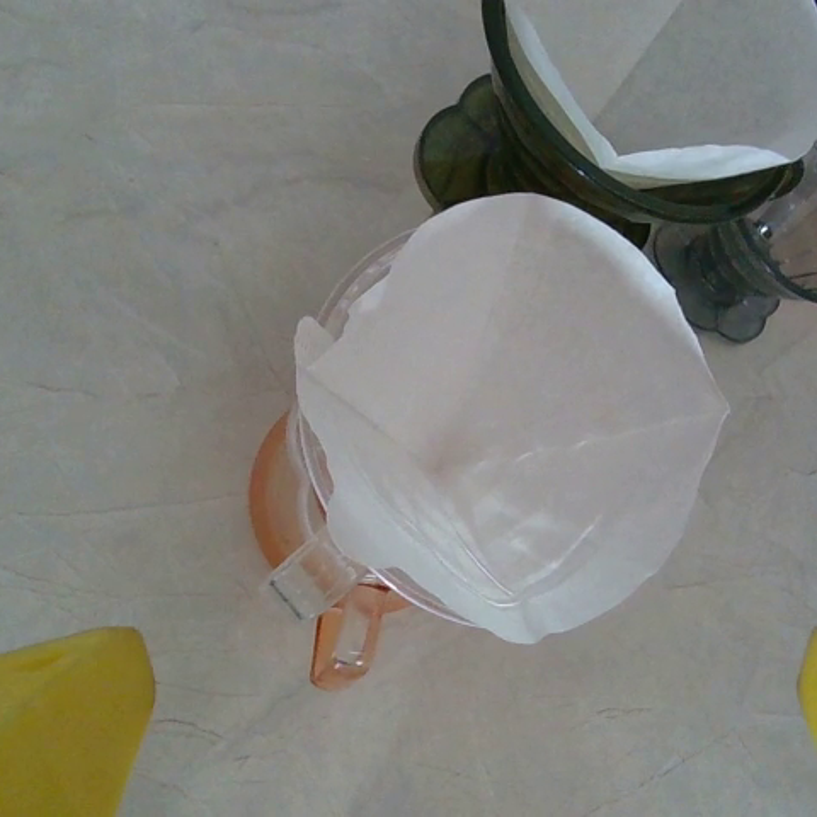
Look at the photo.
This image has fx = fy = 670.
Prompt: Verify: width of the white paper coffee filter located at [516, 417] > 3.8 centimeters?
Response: Yes.

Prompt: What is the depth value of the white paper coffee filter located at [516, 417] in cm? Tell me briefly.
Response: Looks like 19.7 centimeters.

